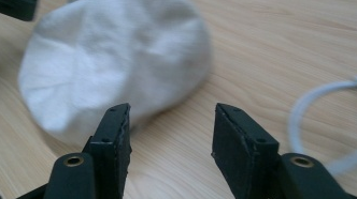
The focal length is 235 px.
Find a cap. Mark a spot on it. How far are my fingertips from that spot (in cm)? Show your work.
Where the fingertips would meet: pixel (171, 120), depth ~ 11.2 cm
Cap: pixel (118, 54), depth ~ 15.9 cm
Forward = object depth - fingertip depth = 15.9 - 11.2 = 4.7 cm
Right of the fingertips ~ -3.2 cm
Down from the fingertips ~ -4.2 cm
Straight-line distance = sqrt(forward**2 + right**2 + down**2) = sqrt(4.7**2 + (-3.2)**2 + (-4.2)**2) = 7.1 cm
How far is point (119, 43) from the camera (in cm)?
15.8
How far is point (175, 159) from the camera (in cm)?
18.7
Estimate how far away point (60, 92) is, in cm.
20.5
